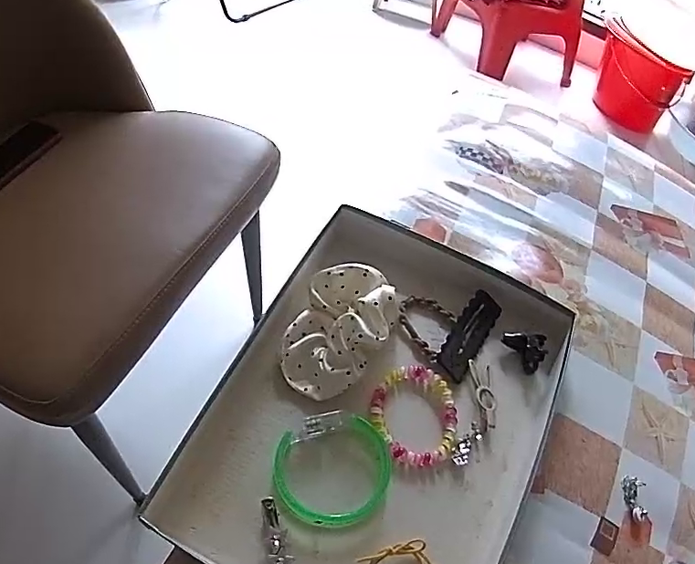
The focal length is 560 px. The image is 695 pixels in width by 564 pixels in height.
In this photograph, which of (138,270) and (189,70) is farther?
(189,70)

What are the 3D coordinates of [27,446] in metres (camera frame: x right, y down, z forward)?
(-0.579, 0.286, 0.873)

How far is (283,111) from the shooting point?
152.6 cm

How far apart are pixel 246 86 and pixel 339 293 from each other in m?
1.362

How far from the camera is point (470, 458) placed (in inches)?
14.66

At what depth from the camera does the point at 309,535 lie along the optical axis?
1.068 feet

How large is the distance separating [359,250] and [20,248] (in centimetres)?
41.4

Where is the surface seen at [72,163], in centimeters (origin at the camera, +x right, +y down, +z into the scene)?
(-35.7, -17.5, 68.6)

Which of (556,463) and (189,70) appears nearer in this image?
(556,463)

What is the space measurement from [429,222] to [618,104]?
1.588 meters

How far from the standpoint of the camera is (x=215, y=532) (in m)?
0.319

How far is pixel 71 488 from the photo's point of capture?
0.841 m

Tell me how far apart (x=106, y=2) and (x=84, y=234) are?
1.876 m

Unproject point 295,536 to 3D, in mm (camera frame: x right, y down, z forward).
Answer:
(-29, 157, 324)

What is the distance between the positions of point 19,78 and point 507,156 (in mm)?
672

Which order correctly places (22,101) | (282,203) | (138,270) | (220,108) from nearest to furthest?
(138,270) < (22,101) < (282,203) < (220,108)

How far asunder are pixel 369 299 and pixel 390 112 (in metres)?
1.302

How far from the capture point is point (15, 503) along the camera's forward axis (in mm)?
805

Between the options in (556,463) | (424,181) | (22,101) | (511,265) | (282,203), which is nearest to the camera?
(556,463)

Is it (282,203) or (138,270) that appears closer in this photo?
(138,270)

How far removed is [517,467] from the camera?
37.4 centimetres

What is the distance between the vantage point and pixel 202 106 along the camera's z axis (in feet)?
4.971

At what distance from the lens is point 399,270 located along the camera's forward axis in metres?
0.462
